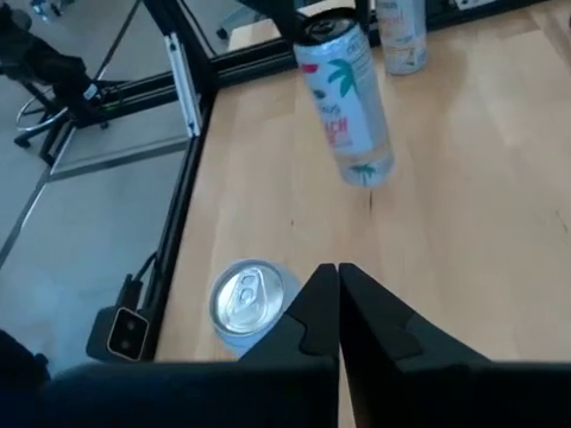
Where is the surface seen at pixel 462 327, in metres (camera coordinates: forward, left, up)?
(0.308, -0.143, -0.092)

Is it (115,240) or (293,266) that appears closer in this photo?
(293,266)

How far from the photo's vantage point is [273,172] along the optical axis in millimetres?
491

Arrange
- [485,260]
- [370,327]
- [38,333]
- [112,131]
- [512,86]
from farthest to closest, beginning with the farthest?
[112,131] > [38,333] > [512,86] > [485,260] > [370,327]

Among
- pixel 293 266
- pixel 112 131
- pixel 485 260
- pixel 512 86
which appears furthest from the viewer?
pixel 112 131

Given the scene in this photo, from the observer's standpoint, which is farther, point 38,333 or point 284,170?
point 38,333

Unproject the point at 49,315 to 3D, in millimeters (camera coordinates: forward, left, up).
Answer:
(1613, 962, -415)

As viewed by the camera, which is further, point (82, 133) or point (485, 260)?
point (82, 133)

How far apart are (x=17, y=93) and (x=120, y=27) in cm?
97.4

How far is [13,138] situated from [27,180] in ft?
2.053

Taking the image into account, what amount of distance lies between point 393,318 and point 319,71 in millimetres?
257

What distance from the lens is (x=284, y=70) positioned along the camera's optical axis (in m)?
0.617

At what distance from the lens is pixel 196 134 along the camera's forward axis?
0.588 metres

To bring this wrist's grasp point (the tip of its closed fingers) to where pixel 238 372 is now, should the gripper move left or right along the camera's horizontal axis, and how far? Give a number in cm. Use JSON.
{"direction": "left", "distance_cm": 1.9}

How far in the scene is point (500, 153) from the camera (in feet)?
1.283

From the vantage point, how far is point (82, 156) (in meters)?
2.261

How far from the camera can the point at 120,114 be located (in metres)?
0.716

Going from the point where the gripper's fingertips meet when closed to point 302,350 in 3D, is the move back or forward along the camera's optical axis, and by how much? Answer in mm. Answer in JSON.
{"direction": "back", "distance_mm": 48}

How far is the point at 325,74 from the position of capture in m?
0.294

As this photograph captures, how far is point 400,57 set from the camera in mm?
491

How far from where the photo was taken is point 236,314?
0.247 m

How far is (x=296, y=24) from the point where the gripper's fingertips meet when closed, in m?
0.249

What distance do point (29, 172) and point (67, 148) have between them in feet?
0.877

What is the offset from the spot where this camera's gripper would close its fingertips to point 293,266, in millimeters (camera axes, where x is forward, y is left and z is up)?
(290, 6, -36)

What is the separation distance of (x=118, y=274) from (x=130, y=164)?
2.215 feet

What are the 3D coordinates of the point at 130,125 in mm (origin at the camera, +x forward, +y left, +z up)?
(2272, 894, 512)

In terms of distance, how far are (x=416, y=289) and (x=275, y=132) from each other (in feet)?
0.972
